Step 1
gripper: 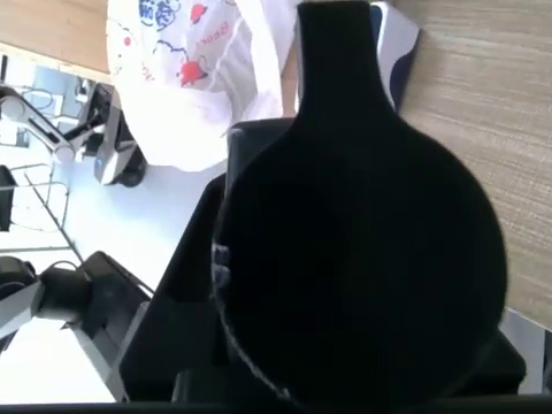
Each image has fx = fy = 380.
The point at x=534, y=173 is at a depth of 1.0 ft.
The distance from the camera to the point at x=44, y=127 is 5.9 ft.
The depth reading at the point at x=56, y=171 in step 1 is 10.0 ft.
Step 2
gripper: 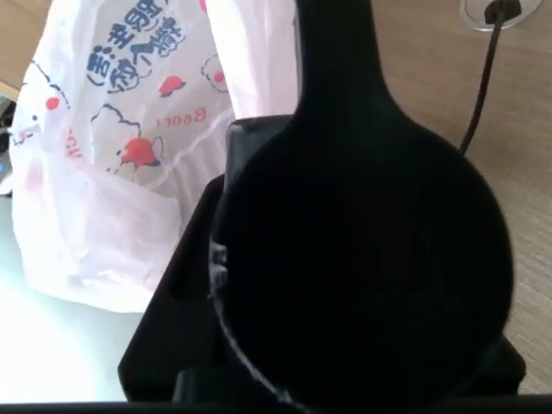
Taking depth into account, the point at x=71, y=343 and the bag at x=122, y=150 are 4.4 ft apart.
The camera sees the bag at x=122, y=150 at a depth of 1.4 ft.
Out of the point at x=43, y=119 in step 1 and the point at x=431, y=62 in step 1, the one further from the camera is the point at x=43, y=119 in step 1.
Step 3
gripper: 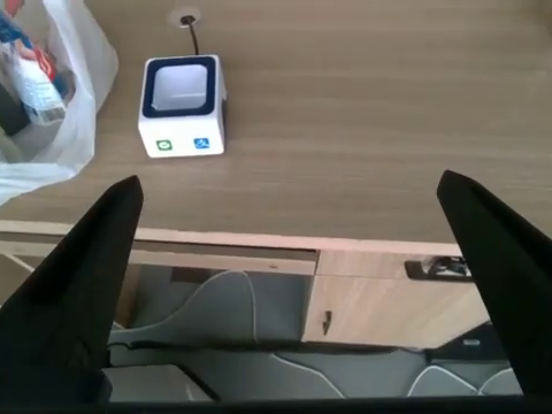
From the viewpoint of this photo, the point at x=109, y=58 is 1.7 ft away.
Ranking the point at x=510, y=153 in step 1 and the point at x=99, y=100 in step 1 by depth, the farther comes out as the point at x=99, y=100 in step 1.
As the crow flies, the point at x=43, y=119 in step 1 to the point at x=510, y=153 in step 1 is 6.7 ft.
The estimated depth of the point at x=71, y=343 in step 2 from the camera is 4.7 ft.
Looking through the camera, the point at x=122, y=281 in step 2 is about 1.0 ft away.
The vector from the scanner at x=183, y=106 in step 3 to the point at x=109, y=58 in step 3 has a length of 0.6 ft.
